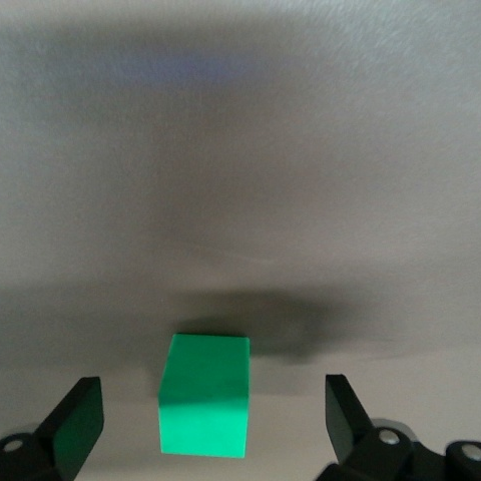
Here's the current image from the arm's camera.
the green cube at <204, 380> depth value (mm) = 155
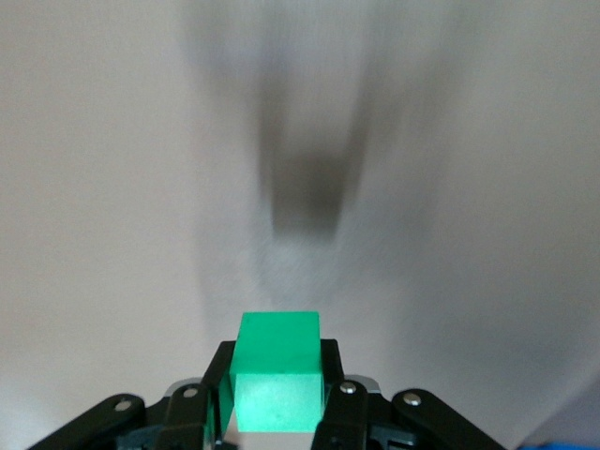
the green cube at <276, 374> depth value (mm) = 134
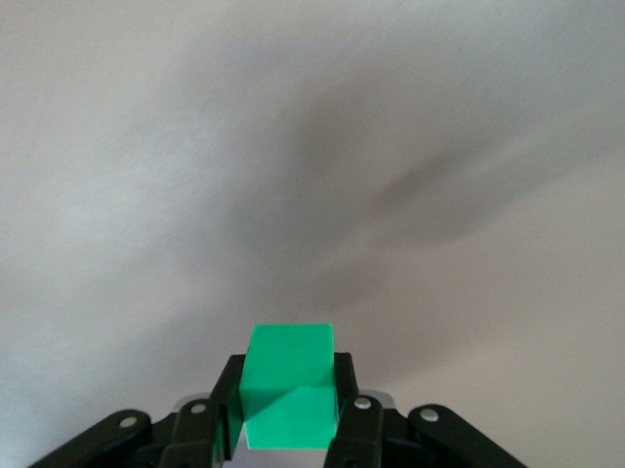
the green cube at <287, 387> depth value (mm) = 137
